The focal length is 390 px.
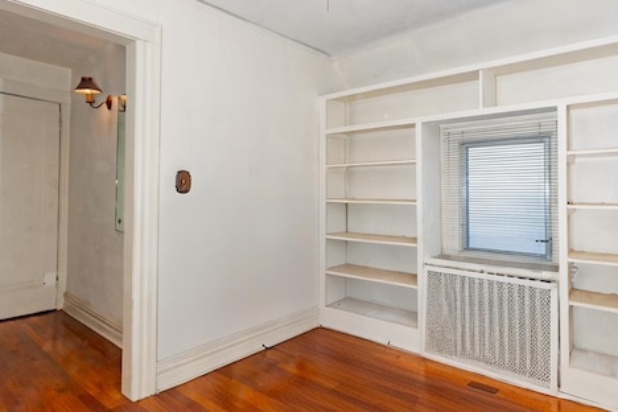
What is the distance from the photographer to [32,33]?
3435mm

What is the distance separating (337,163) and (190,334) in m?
1.92

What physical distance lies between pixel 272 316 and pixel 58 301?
2.59m

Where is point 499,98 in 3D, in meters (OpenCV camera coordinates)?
(1.46, -0.82, 2.84)

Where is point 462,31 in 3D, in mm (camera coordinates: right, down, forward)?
(1151, -1304, 2784)

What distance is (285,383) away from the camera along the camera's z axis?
2655mm

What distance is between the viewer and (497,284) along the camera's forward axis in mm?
2574

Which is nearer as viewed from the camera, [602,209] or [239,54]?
[602,209]

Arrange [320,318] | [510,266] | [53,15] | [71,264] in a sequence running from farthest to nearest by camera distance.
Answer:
[71,264], [320,318], [510,266], [53,15]

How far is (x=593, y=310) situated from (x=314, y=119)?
8.71 ft

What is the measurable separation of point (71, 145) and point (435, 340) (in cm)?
409

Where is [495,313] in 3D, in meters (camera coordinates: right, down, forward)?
(1.28, 0.73, 2.59)

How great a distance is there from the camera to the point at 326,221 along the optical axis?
3654 millimetres

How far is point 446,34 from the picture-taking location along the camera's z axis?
2.88 meters

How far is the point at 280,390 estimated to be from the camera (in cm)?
257

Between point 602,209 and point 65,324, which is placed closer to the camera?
point 602,209

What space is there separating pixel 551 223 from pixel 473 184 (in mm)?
656

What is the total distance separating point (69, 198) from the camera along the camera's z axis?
175 inches

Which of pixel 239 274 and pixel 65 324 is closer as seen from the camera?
pixel 239 274

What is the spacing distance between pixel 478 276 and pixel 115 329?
117 inches

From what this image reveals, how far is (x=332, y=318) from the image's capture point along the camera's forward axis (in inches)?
142

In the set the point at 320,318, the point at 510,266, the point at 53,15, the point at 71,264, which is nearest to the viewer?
the point at 53,15

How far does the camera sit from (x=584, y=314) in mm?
2536
